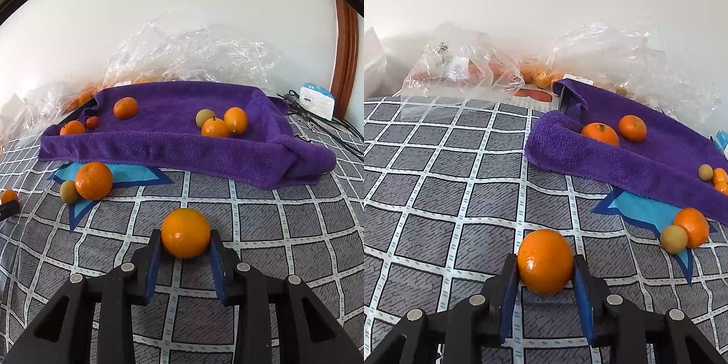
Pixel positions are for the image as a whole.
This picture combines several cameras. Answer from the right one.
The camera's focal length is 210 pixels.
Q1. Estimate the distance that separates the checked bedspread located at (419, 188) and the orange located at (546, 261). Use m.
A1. 0.115 meters.

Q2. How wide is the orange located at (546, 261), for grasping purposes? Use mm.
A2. 29 millimeters.

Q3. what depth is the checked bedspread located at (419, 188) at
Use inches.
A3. 5.6 inches.

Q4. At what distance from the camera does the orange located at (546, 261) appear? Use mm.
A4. 100 millimeters.

